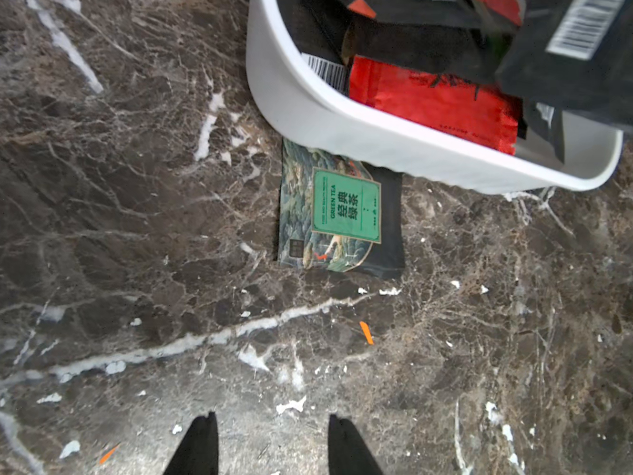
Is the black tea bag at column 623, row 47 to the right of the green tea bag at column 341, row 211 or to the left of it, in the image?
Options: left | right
right
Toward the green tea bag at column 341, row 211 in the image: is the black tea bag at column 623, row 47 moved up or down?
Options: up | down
down
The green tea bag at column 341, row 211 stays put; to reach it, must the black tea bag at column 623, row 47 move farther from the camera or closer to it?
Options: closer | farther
farther
